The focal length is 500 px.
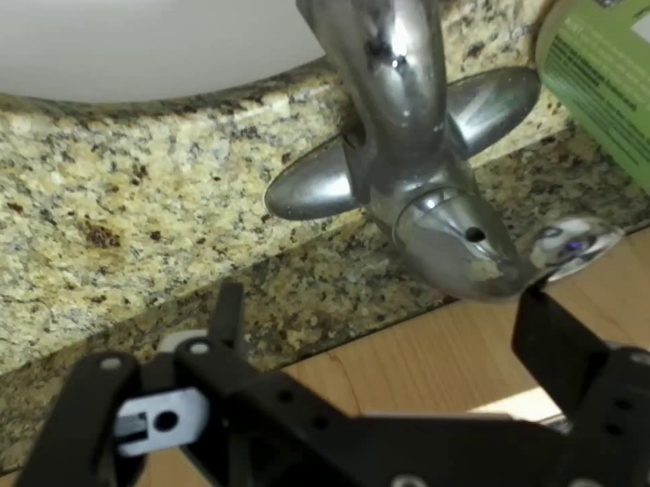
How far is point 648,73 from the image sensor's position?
0.625 feet

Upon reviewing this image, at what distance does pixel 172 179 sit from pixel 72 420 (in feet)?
0.610

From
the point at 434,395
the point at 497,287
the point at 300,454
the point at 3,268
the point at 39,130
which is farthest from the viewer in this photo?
the point at 3,268

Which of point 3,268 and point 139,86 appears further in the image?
point 3,268

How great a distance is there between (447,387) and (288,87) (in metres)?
0.163

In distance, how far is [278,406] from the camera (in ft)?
0.289

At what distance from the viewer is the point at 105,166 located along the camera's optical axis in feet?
0.791

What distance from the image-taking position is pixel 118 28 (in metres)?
0.213

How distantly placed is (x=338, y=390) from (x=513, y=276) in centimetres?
11.4

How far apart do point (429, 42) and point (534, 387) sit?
16.4 centimetres

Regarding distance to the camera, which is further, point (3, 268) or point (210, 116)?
point (3, 268)

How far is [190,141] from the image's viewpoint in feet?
0.791

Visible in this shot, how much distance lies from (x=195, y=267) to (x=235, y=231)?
0.042 meters

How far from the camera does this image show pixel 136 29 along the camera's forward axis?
8.45 inches

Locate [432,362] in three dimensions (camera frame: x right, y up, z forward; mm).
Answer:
(53, -60, 253)

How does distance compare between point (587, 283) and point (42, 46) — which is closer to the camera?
point (42, 46)

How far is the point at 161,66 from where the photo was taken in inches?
8.96

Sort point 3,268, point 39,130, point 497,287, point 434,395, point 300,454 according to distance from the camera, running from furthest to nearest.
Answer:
1. point 3,268
2. point 434,395
3. point 39,130
4. point 497,287
5. point 300,454

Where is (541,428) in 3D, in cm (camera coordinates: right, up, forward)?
(4.1, -3.5, 9.8)

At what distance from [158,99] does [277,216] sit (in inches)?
3.66

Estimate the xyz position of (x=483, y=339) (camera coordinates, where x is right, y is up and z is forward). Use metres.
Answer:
(0.078, -0.048, 0.251)

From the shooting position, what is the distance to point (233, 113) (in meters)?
0.236

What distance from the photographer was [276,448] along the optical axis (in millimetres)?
84
